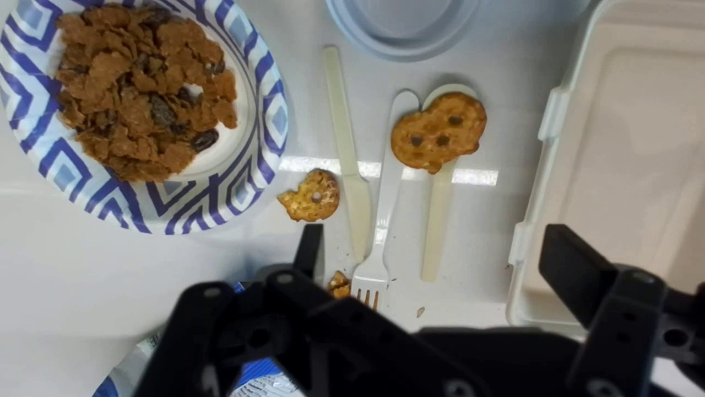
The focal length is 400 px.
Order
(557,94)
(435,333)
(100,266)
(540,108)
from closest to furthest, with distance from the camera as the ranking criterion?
(435,333), (557,94), (540,108), (100,266)

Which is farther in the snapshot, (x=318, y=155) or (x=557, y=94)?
(x=318, y=155)

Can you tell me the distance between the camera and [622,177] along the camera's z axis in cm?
27.5

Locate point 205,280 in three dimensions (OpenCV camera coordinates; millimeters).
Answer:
(-112, 61, 304)

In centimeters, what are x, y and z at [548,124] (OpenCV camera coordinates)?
(11.4, -4.4, 23.7)

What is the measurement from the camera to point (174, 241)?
29.2cm

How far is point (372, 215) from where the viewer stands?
28.5 cm

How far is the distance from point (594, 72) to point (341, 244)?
19.8 centimetres

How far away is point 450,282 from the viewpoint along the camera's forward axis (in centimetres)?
30.9

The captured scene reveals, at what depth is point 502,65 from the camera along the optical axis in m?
0.248

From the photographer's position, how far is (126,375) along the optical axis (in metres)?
0.298

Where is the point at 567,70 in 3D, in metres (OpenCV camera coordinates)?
(0.120, -0.073, 0.228)

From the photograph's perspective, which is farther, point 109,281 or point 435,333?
point 109,281

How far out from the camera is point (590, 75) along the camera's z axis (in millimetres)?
250

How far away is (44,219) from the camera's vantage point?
28.4cm

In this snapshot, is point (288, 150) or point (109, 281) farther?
point (109, 281)

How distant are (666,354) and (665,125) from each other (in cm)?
20.6

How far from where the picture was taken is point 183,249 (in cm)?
29.4

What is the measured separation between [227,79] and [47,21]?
0.090 metres

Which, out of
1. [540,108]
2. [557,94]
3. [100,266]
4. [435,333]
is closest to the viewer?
[435,333]

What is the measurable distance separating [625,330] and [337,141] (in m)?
0.200

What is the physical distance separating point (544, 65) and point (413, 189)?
111 millimetres

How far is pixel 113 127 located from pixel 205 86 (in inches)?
2.45
